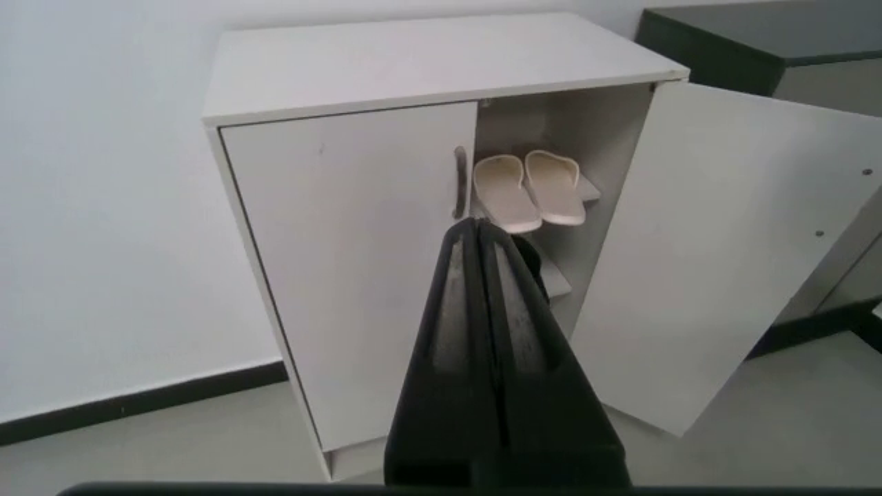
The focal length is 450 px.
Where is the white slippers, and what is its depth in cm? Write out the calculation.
Location: (538, 189)
Endpoints: (479, 199), (576, 184)
Apparent size = √((576 - 479)² + (199 - 184)²) = 98 px
True size ≈ 13.4 cm
Depth = focal length × true size / apparent size = 450 × 13.4 / 98 = 61.5 cm
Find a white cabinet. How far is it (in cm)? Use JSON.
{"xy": [414, 62], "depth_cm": 43.2}
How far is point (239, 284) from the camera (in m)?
0.759
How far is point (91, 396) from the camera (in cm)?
82.9
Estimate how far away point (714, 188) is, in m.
0.495
